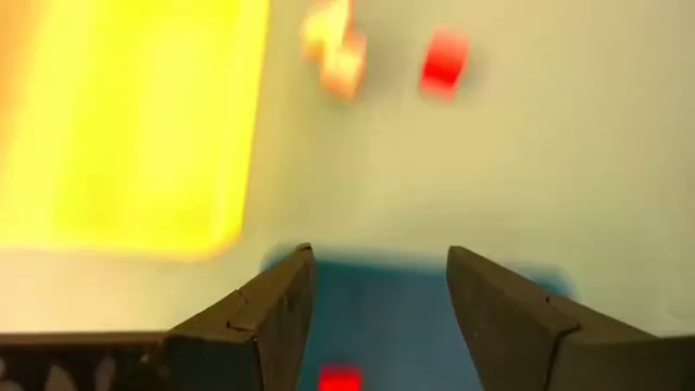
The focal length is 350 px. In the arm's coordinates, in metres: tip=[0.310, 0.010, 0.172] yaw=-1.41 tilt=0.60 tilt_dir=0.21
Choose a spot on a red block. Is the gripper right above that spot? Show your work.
Red block: at (447, 50)
Spot straight below the gripper: (371, 277)
Error right in the picture ≈ 0.062 m
Error up in the picture ≈ 0.171 m
Picture right, in the arm's axes = (cos(yaw), sin(yaw)) = (cos(-1.41), sin(-1.41)) = (0.160, -0.987)
Picture up, in the arm's axes = (-sin(yaw), cos(yaw)) = (0.987, 0.160)
Move = error right * picture right + error up * picture up = 0.062 * (0.160, -0.987) + 0.171 * (0.987, 0.160) = (0.179, -0.034) m
Goal = tip + move = (0.310, 0.010) + (0.179, -0.034) = (0.489, -0.024) m
Length of the move = sqrt(0.179^2 + (-0.034)^2) = 0.182 m
Lined up (within 0.02 m)? 0.182 >= 0.02, so no
